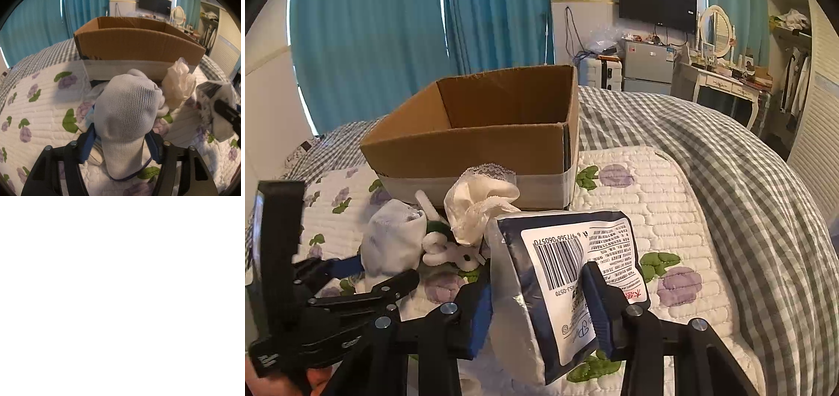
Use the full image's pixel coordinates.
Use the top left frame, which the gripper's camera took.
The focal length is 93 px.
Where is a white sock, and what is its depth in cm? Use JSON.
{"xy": [124, 114], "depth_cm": 7.8}
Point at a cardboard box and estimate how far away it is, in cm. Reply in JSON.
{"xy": [135, 45], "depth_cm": 10.0}
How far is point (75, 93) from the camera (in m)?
0.171
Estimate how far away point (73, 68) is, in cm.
21.0
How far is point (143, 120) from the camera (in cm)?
7.7
